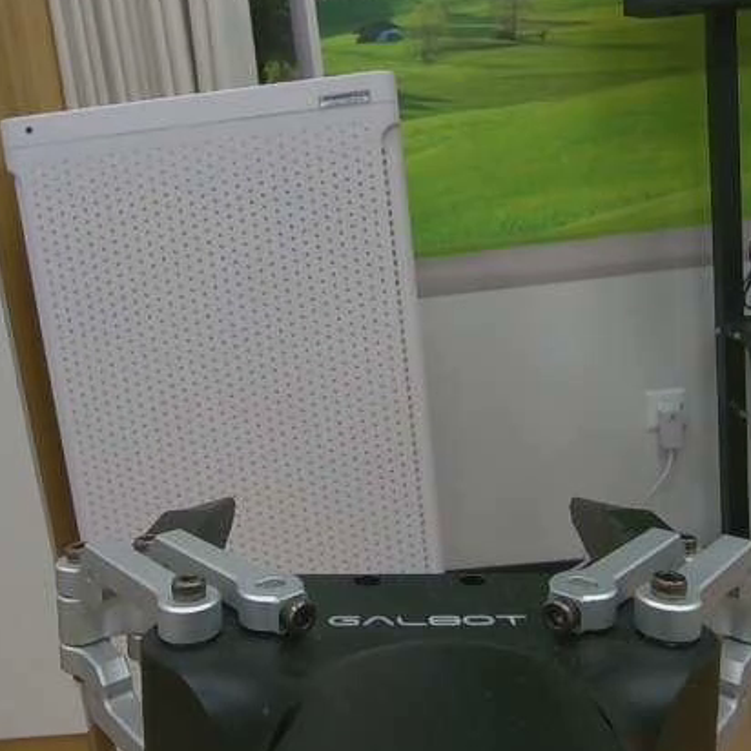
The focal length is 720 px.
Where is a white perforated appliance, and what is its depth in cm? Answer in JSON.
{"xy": [221, 250], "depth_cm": 101.1}
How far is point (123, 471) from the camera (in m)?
1.076
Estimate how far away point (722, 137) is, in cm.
131.5
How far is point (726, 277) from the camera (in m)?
1.360
